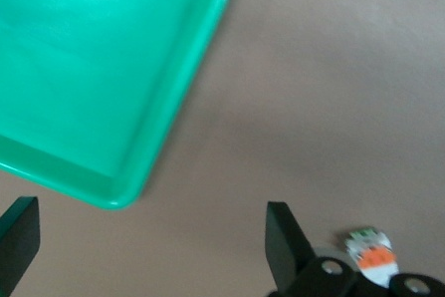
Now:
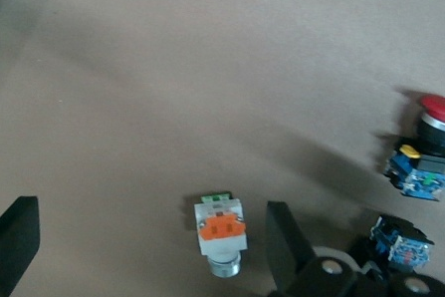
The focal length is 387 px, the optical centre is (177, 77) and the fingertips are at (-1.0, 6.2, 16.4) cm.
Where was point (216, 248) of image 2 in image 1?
[372, 274]
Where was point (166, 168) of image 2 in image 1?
[320, 213]
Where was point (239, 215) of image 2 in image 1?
[389, 248]
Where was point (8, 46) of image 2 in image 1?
[195, 139]
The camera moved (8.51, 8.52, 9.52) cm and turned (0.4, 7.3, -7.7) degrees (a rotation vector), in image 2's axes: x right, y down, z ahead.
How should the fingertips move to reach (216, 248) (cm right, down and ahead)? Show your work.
Same point in image 1: (372, 274)
Lens distortion: small
Corrected for the turn = (372, 274) rotated by (-0.4, -7.3, 7.7) degrees = (288, 288)
Disparity in x = 288 - 216 = 72 px
Pixels from centre = 288 - 177 = 111 px
Depth = (focal length * move right - pixels from centre * move ahead) / disparity = (387 * 8.51 - 111 * 9.52) / 72 = (3293.37 - 1056.72) / 72 = 2236.65 / 72 = 31.1 cm
Right of the camera = (x - centre x) * depth / focal length = (216 - 177) * 31.1 / 387 = 3.1 cm
Down from the camera = (y - centre y) * depth / focal length = (248 - 77) * 31.1 / 387 = 13.7 cm
Offset = (right, down, depth) - fingertips = (3.1, 13.7, 31.1) - (-1.0, 6.2, 16.4) = (4.1, 7.5, 14.7) cm
Between the fingers? no
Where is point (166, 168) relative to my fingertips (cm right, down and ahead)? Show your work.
Same point in image 1: (320, 213)
Lens distortion: small
Corrected for the turn = (320, 213) rotated by (-0.4, -7.3, 7.7) degrees = (248, 225)
Disparity in x = 248 - 166 = 82 px
Pixels from centre = 248 - 177 = 71 px
Depth = (focal length * move right - pixels from centre * move ahead) / disparity = (387 * 8.51 - 71 * 9.52) / 82 = (3293.37 - 675.92) / 82 = 2617.45 / 82 = 31.9 cm
Right of the camera = (x - centre x) * depth / focal length = (166 - 177) * 31.9 / 387 = -0.9 cm
Down from the camera = (y - centre y) * depth / focal length = (168 - 77) * 31.9 / 387 = 7.5 cm
Offset = (right, down, depth) - fingertips = (-0.9, 7.5, 31.9) - (-1.0, 6.2, 16.4) = (0.1, 1.3, 15.5) cm
Between the fingers? no
